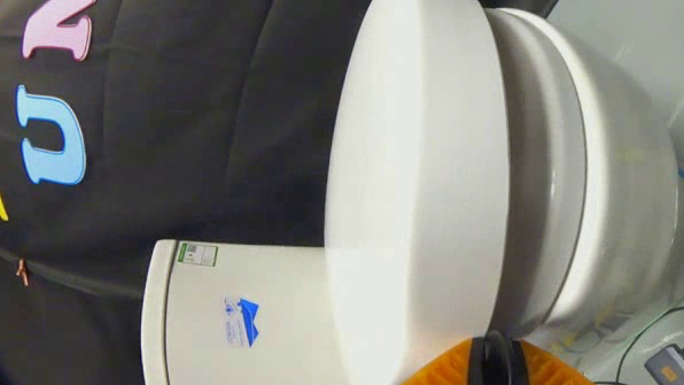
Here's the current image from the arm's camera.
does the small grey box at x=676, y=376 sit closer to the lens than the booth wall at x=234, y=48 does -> Yes.
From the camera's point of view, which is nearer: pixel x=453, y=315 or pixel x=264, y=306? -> pixel x=453, y=315
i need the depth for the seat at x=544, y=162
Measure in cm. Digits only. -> 12.7
